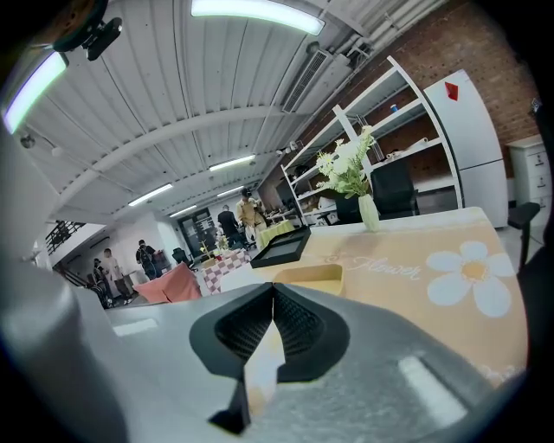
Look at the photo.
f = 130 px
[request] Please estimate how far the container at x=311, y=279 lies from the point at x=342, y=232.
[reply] It's about 0.29 metres.
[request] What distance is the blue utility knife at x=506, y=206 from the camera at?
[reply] I can't find the blue utility knife in this picture.
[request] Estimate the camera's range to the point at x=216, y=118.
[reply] Estimated at 1.68 metres.
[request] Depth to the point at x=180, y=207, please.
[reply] Looks like 4.21 metres.
